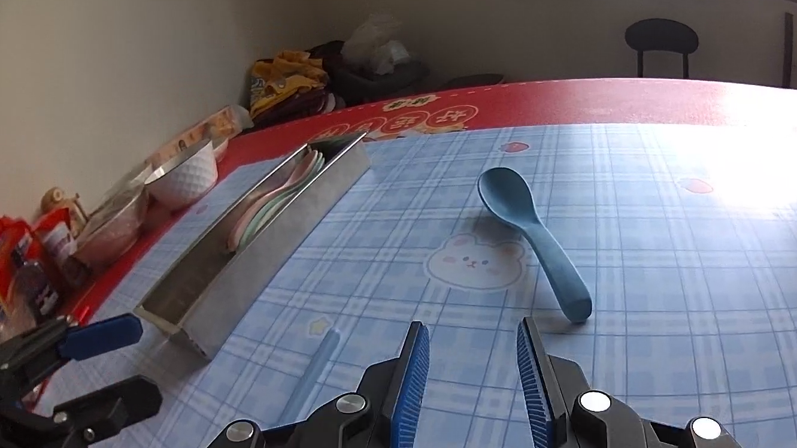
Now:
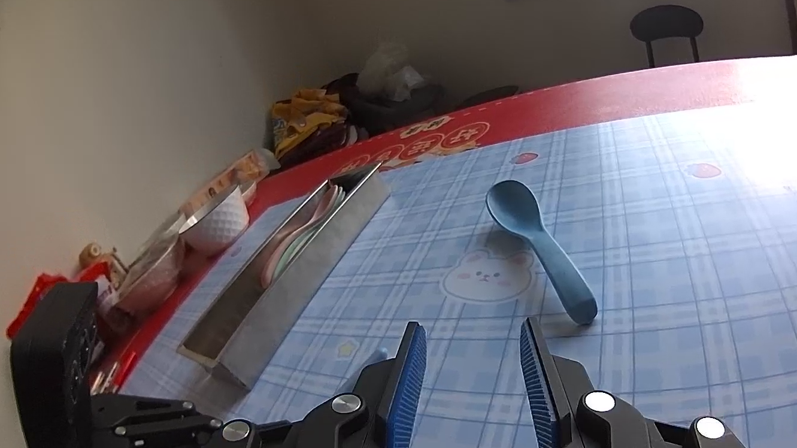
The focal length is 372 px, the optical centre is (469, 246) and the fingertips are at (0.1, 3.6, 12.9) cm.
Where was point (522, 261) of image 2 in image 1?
[513, 251]
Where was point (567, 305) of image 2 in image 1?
[563, 302]
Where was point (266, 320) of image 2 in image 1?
[233, 286]
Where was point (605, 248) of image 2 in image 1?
[597, 248]
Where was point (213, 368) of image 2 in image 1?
[173, 333]
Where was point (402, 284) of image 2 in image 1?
[382, 261]
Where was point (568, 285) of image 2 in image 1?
[565, 282]
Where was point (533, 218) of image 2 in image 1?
[526, 210]
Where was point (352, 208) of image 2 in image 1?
[333, 177]
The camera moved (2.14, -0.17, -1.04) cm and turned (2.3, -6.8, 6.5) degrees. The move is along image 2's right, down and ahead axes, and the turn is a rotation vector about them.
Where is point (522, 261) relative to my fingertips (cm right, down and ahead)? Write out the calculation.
Same point in image 1: (513, 251)
Lens distortion: small
With the camera's turn undone = (513, 251) rotated by (-2.3, 6.8, -6.5) degrees = (560, 259)
Shift in x = 560 - 522 = 38 px
Pixels from centre = 560 - 469 = 91 px
Depth = (focal length * move right - pixels from centre * move ahead) / shift = (372 * 2.14 - 91 * (-1.04)) / 38 = (796.08 - (-94.64)) / 38 = 890.72 / 38 = 23.4 cm
Right of the camera = (x - centre x) * depth / focal length = (522 - 469) * 23.4 / 372 = 3.3 cm
Down from the camera = (y - centre y) * depth / focal length = (261 - 246) * 23.4 / 372 = 0.9 cm
Offset = (right, down, depth) - fingertips = (3.3, 0.9, 23.4) - (0.1, 3.6, 12.9) = (3.2, -2.7, 10.5) cm
Between the fingers? no
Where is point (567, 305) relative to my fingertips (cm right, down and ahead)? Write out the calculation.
Same point in image 1: (563, 302)
Lens distortion: small
With the camera's turn undone = (563, 302) rotated by (-2.3, 6.8, -6.5) degrees = (619, 306)
Shift in x = 619 - 567 = 52 px
Pixels from centre = 619 - 469 = 150 px
Depth = (focal length * move right - pixels from centre * move ahead) / shift = (372 * 2.14 - 150 * (-1.04)) / 52 = (796.08 - (-156)) / 52 = 952.08 / 52 = 18.3 cm
Right of the camera: about 5.0 cm
Down from the camera: about 3.0 cm
Offset = (right, down, depth) - fingertips = (5.0, 3.0, 18.3) - (0.1, 3.6, 12.9) = (4.9, -0.6, 5.4) cm
Between the fingers? no
